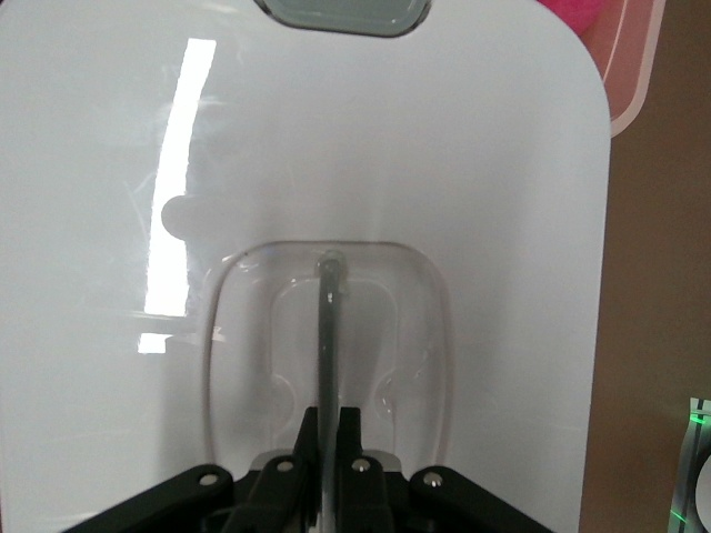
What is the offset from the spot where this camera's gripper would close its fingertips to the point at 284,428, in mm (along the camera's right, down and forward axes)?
(-21, 4, 18)

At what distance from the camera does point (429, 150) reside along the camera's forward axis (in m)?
0.179

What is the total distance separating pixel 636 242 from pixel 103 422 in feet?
1.935

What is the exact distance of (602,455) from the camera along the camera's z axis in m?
0.544

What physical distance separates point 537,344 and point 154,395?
16.4 centimetres

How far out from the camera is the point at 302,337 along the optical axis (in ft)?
0.593

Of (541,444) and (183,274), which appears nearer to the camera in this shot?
(183,274)

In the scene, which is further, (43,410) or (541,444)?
(541,444)

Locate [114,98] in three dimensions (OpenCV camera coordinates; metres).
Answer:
(-0.089, -0.063, 0.156)

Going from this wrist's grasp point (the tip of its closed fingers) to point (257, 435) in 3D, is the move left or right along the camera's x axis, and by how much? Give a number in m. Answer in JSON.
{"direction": "left", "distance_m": 0.032}

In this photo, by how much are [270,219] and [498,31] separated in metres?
0.121

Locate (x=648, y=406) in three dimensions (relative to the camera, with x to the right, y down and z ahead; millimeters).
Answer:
(376, 176, 554)

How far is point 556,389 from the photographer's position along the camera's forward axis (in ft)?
0.644

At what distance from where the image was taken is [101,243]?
6.32 inches

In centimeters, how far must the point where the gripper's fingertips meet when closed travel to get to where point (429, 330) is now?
6.0

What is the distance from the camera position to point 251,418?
17.9 cm

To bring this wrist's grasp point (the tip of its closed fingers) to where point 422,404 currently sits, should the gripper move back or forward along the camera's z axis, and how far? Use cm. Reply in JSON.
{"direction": "forward", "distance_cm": 2.6}

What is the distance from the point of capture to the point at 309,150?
6.80 inches

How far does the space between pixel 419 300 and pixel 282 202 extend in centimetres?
7.1

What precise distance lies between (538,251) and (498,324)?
37mm

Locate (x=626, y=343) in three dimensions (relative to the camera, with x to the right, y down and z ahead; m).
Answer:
(0.338, 0.092, 0.541)

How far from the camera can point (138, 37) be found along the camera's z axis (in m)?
0.154

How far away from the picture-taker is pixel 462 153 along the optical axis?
0.181m

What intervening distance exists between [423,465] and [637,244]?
0.488 m
